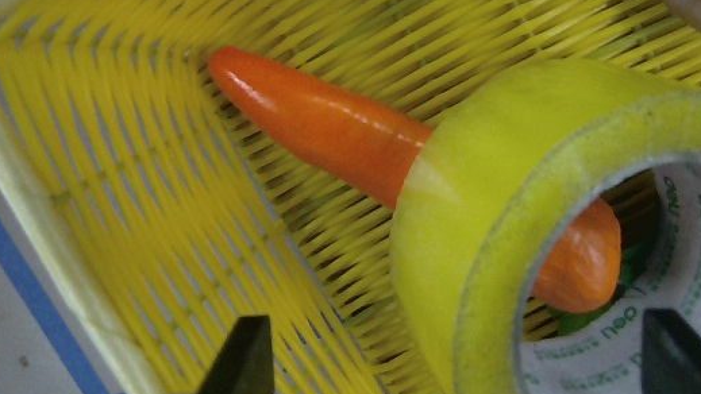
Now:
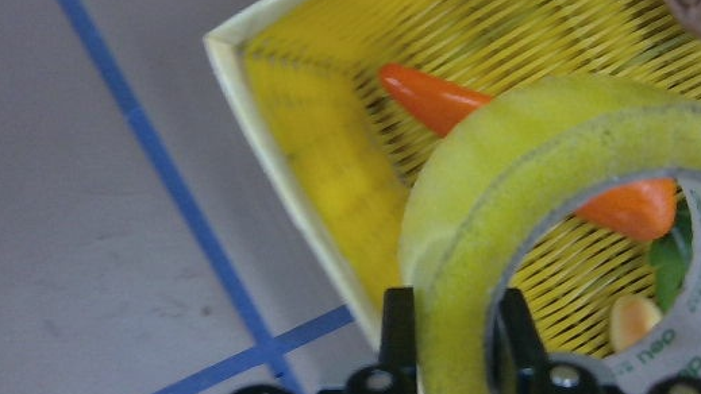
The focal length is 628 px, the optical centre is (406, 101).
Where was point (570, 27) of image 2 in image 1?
[509, 3]
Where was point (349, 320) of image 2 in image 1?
hidden
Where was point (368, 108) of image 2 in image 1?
[222, 110]
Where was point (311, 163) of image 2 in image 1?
[100, 204]
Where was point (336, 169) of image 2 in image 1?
[152, 206]
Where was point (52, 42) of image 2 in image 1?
out of view
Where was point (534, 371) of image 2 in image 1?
on the gripper
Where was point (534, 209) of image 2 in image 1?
moved
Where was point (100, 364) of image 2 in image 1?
out of view
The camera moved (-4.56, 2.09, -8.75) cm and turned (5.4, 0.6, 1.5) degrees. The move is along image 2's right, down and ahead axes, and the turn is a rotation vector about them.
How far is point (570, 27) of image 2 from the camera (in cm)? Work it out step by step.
Match in image 1: (509, 3)
Lens distortion: small
Corrected for the turn = (509, 3) rotated by (-5.4, -0.6, -1.5) degrees = (499, 60)
Disparity in x = 499 - 570 = -71 px
Pixels from centre = 499 - 406 = 93 px
Depth = (focal length * move right - pixels from centre * move ahead) / disparity = (628 * (-4.56) - 93 * (-8.75)) / (-71) = (-2863.68 - (-813.75)) / (-71) = -2049.93 / (-71) = 28.9 cm
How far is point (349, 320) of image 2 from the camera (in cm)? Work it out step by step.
Match in image 1: hidden, so can't triangulate
Depth by eye ≈ 31.6 cm
